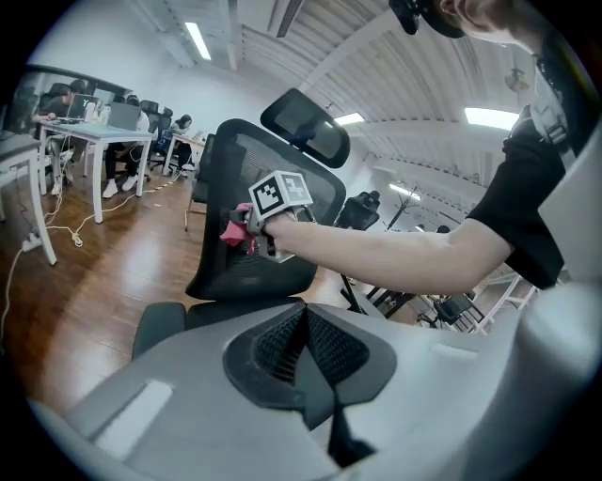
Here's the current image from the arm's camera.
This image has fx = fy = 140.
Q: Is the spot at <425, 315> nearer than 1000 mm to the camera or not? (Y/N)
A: N.
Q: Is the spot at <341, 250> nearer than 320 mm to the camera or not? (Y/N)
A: Y.
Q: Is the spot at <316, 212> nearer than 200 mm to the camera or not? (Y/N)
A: N.
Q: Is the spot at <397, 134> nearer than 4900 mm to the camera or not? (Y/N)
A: Y.
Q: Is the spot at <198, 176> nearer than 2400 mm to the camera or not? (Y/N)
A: Y.
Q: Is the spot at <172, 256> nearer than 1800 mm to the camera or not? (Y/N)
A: Y.
